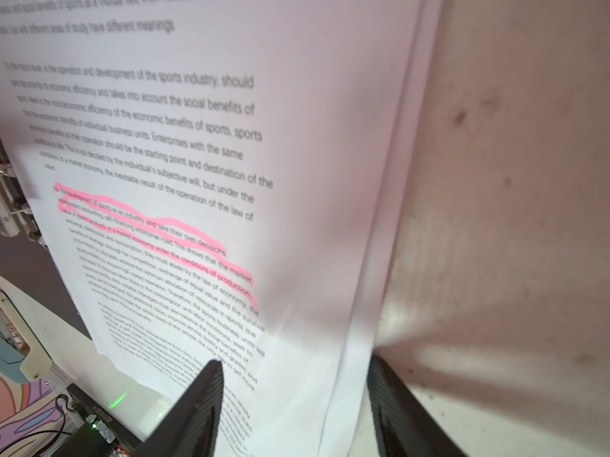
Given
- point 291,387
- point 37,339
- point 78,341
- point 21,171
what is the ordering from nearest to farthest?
1. point 291,387
2. point 21,171
3. point 78,341
4. point 37,339

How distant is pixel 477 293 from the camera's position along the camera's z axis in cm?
7.0

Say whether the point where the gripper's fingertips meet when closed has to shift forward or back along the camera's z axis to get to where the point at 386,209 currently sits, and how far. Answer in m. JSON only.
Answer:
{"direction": "back", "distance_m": 0.024}

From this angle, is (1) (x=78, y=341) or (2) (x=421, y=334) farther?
(1) (x=78, y=341)

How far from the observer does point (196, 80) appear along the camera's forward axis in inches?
2.95

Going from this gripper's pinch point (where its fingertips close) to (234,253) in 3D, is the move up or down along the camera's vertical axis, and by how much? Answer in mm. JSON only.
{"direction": "up", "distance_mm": 41}

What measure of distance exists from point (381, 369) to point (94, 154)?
143 millimetres

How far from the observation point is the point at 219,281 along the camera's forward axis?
11.5cm

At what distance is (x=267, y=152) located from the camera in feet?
0.249

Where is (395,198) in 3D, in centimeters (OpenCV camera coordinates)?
(2.3, -0.7, 6.8)

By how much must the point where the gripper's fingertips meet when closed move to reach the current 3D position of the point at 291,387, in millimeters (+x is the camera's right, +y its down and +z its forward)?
(-1, 22, 31)

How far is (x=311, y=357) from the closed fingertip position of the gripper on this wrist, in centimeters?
1.7

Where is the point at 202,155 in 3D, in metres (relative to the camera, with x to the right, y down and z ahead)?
(-0.035, -0.023, 0.086)

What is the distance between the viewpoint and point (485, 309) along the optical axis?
2.78 inches

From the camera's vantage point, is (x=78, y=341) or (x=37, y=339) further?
(x=37, y=339)

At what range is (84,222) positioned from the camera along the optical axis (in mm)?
143

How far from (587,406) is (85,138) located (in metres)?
0.193

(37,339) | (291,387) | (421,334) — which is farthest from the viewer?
(37,339)

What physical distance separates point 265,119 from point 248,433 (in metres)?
0.184

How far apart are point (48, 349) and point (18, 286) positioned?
15.9 cm

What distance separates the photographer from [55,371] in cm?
45.7

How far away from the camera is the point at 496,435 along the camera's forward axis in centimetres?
8.6

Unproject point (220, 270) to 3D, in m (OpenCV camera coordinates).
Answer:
(-0.038, 0.018, 0.111)

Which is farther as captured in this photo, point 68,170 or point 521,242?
point 68,170

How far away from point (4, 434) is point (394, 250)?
0.899 metres

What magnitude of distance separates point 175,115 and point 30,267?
289mm

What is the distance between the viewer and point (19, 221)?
0.493 feet
